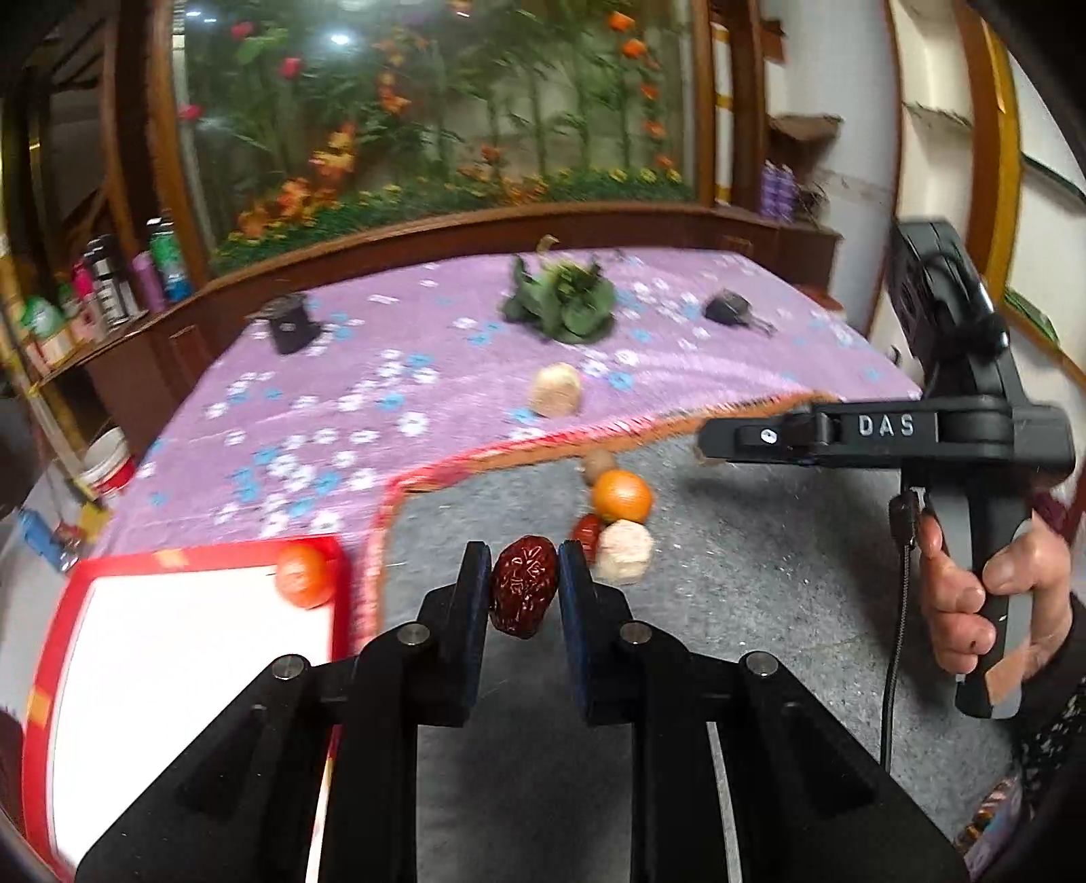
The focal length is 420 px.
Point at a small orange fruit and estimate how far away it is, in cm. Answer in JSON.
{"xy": [620, 494], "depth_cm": 21.1}
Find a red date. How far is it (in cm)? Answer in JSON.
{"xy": [526, 571], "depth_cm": 11.0}
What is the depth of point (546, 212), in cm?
116.6
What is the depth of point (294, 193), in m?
1.004
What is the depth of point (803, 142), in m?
1.058
